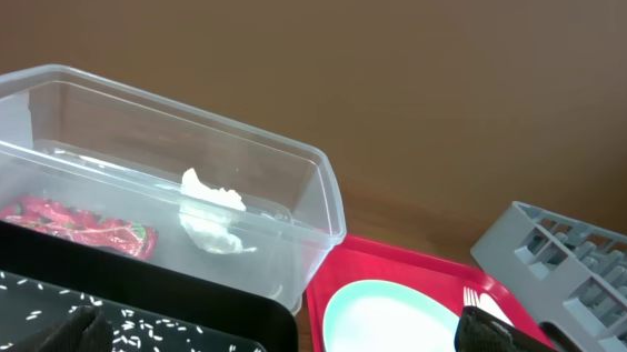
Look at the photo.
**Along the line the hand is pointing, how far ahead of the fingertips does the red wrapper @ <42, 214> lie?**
19.7 cm

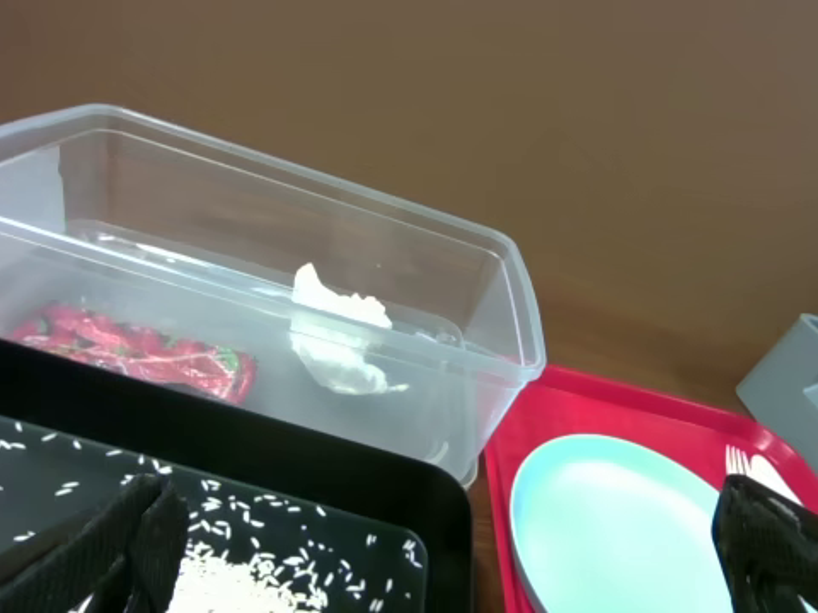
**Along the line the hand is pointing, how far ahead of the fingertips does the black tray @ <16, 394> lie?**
15.1 cm

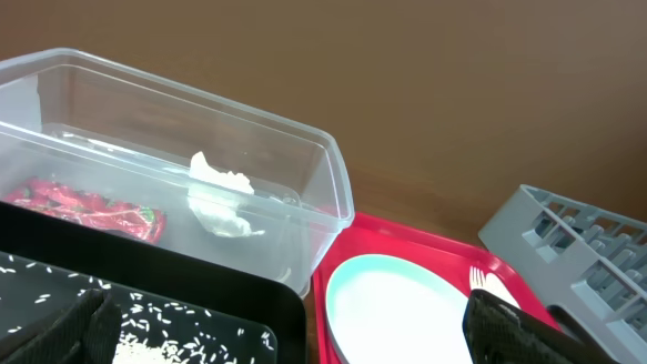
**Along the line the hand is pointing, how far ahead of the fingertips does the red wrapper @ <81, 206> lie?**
19.3 cm

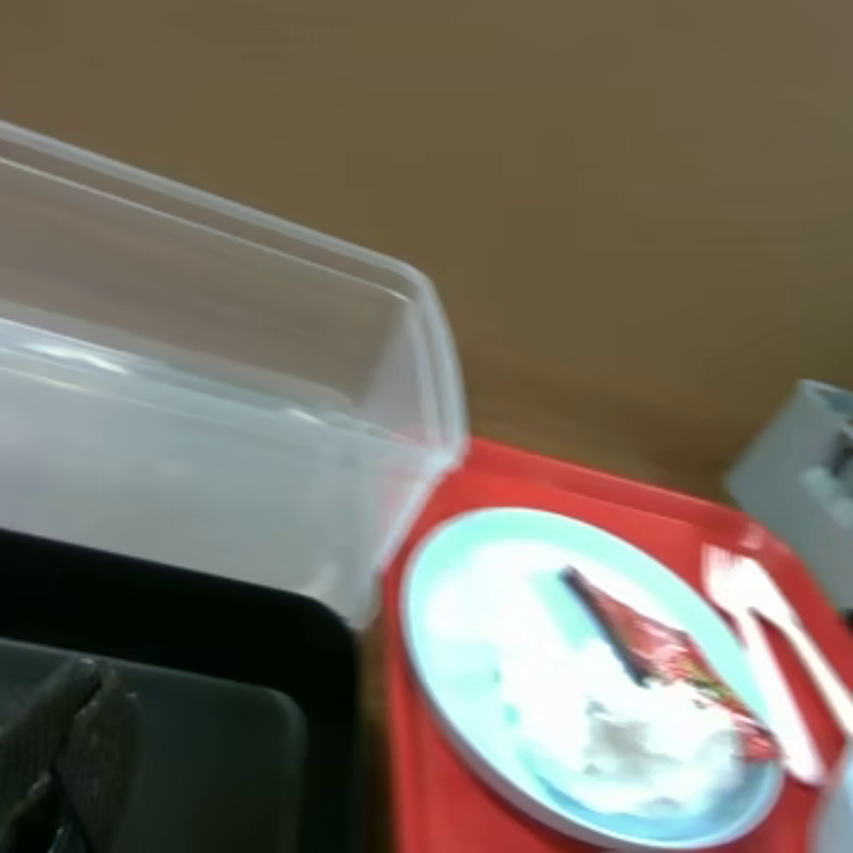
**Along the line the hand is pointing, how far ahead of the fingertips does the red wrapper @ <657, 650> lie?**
21.7 cm

